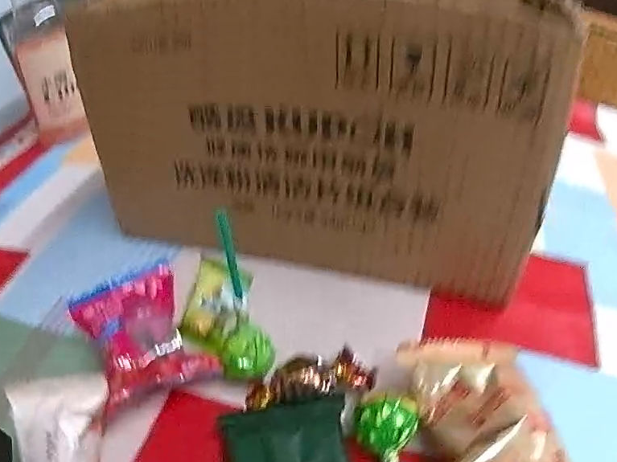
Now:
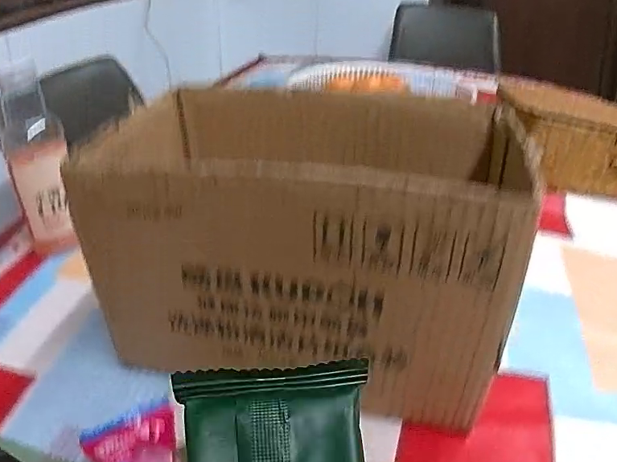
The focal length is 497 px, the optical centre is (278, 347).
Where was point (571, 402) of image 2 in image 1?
[611, 292]
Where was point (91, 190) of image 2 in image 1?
[95, 30]
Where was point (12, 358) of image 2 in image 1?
[8, 238]
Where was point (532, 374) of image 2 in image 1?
[570, 260]
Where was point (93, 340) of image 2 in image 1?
[96, 217]
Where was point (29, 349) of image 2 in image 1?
[26, 227]
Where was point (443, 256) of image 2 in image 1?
[480, 82]
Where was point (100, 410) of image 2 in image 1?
[96, 277]
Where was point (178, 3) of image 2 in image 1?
out of view
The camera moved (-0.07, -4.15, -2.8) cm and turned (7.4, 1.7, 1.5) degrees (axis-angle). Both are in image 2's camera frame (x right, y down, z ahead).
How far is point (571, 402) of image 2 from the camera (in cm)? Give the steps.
In image 1: (611, 292)
Lens distortion: too large to triangulate
Depth by eye: about 28.3 cm
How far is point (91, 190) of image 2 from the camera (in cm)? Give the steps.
In image 1: (95, 30)
Lens distortion: too large to triangulate
Depth by eye: about 22.7 cm
